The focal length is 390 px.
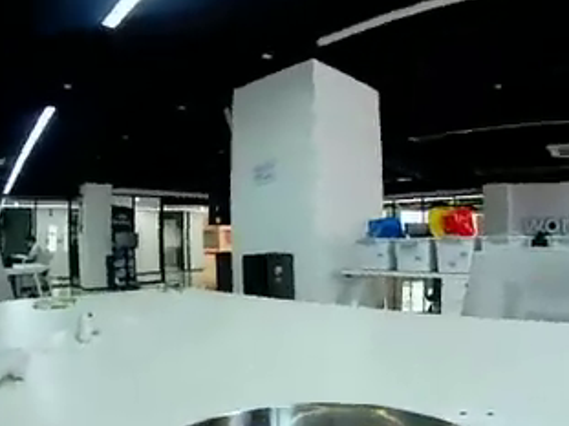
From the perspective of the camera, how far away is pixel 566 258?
0.982 metres

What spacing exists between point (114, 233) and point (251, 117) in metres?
4.376

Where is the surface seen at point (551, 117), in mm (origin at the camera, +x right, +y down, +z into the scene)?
(3340, -1333, 3959)

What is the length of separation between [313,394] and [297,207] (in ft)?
8.579

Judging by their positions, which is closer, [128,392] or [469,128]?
[128,392]

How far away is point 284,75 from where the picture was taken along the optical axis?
3351mm

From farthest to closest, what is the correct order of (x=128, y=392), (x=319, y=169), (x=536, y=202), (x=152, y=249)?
(x=536, y=202), (x=152, y=249), (x=319, y=169), (x=128, y=392)

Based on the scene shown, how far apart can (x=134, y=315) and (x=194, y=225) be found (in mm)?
4777

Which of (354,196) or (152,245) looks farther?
(152,245)

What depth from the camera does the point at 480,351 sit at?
605 mm

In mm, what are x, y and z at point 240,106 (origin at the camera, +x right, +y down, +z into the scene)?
(-439, -1054, 3707)

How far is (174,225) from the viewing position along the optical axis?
19.346 ft

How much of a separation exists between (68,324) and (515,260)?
56.39 inches

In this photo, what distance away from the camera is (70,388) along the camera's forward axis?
47.6 cm

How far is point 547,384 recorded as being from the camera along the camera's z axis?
407mm

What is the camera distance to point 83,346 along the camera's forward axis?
72.9 centimetres

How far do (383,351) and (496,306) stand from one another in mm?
698

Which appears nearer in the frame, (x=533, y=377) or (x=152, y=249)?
(x=533, y=377)

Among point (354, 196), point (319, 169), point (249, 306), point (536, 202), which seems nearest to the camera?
point (249, 306)

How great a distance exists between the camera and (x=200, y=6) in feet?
8.571

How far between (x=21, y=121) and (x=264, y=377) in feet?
16.544

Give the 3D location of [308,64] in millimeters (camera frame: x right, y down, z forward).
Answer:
(187, -1292, 3173)

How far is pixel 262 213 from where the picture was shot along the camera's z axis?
3349 millimetres
